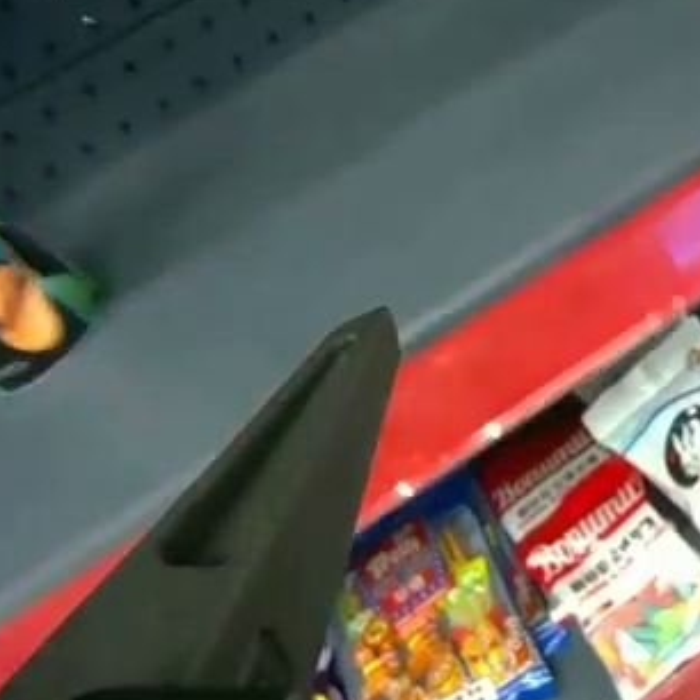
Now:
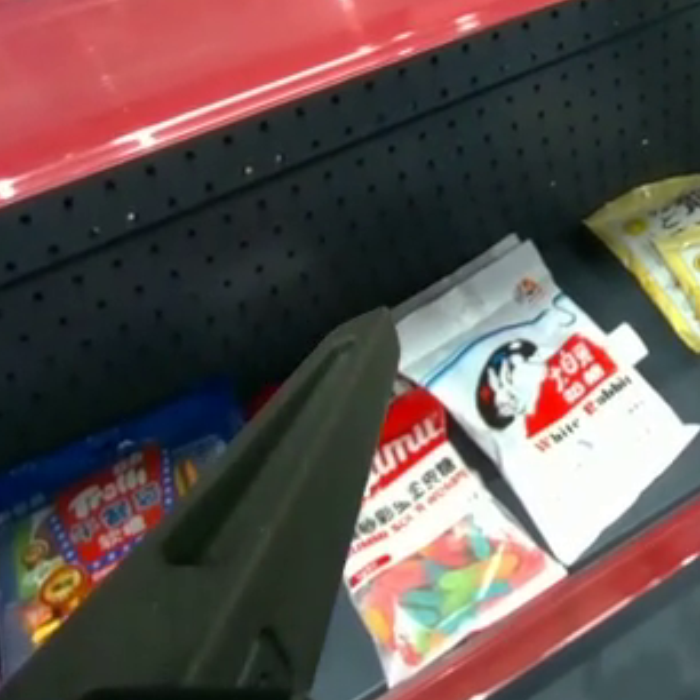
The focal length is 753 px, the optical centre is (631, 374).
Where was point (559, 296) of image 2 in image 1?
out of view
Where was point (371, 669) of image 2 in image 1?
[608, 693]
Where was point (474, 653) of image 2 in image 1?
[688, 675]
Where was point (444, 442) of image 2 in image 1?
[645, 502]
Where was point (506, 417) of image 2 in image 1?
[692, 476]
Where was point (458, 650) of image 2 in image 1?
[676, 675]
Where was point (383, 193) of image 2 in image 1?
hidden
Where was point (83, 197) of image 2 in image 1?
hidden
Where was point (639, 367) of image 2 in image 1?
out of view
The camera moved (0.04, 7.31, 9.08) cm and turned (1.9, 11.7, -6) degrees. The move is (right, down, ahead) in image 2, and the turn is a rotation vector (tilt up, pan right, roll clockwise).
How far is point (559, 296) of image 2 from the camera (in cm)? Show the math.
Match in image 1: out of view, so can't triangulate
Depth ≈ 58.3 cm
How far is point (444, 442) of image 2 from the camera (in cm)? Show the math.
Match in image 1: (645, 502)
Lens distortion: small
Without the rotation = (645, 502) rotated by (-1.9, -11.7, 6) degrees = (474, 523)
Disparity in y = 523 - 442 = 81 px
Pixels from centre = 523 - 374 = 149 px
Depth = (focal length * move down - pixels from centre * move ahead) / disparity = (753 * 7.31 - 149 * 9.08) / 81 = (5504.43 - 1352.92) / 81 = 4151.51 / 81 = 51.3 cm
